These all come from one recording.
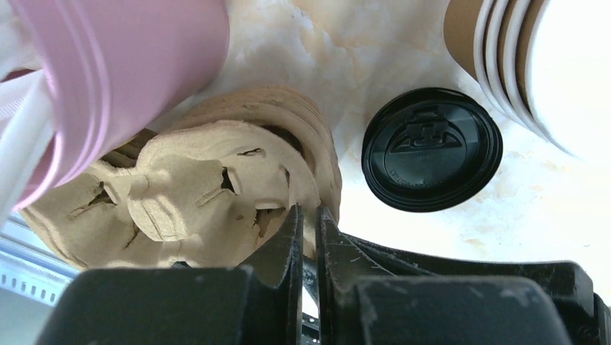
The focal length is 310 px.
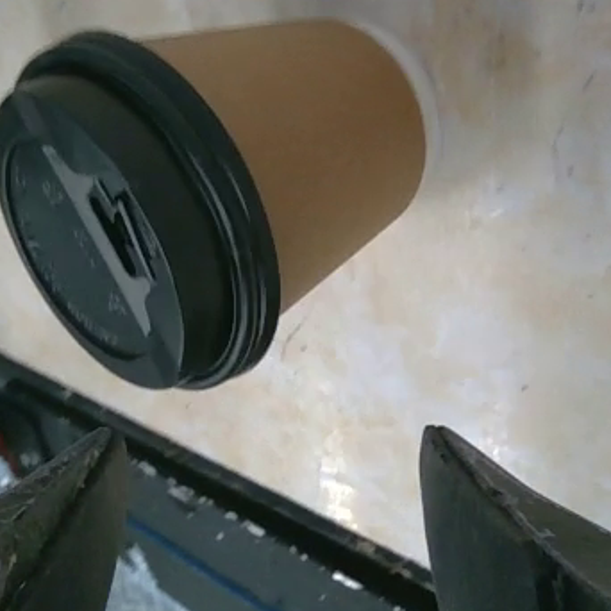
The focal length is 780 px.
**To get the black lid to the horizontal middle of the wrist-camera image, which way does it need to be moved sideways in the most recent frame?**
Right

